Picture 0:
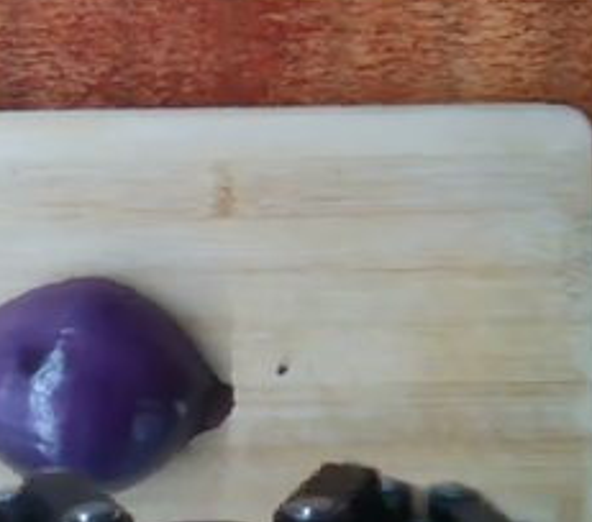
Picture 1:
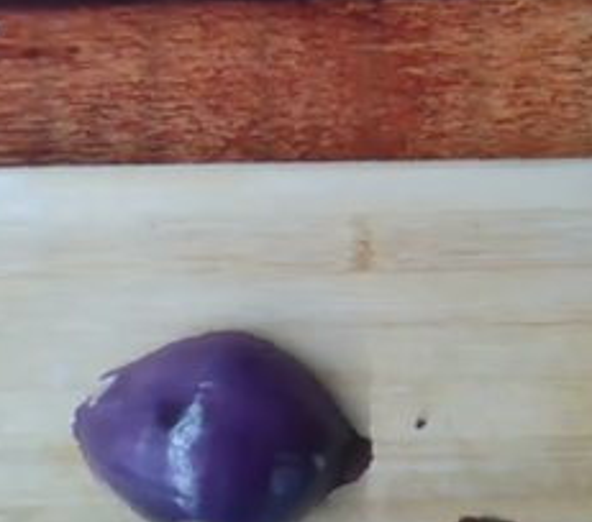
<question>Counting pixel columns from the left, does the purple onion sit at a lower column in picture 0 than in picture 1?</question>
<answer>yes</answer>
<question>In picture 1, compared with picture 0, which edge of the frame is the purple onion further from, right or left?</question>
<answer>left</answer>
